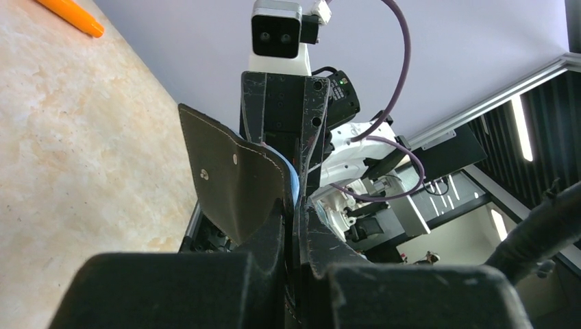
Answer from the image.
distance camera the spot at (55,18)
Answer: Approximately 46.9cm.
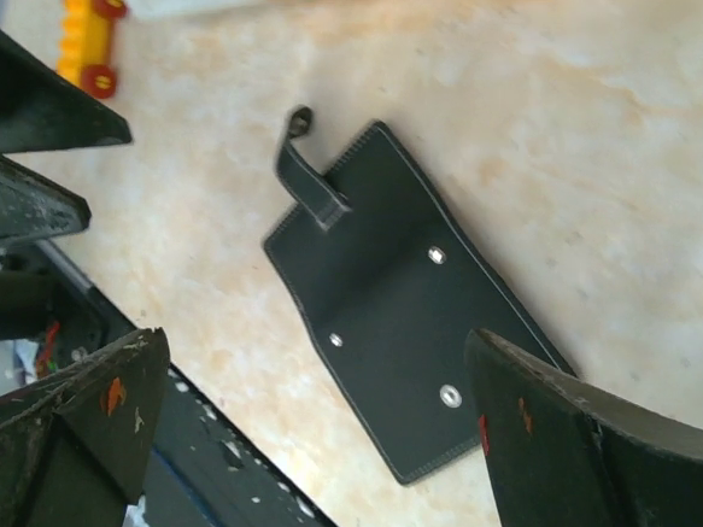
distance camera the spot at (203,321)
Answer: Approximately 35.6cm.
